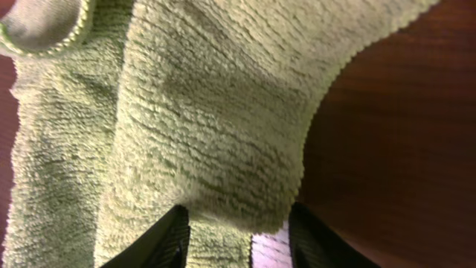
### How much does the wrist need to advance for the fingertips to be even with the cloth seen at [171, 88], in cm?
approx. 1.4cm

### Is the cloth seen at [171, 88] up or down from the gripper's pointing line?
up

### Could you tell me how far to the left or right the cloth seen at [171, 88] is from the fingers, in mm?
23mm left

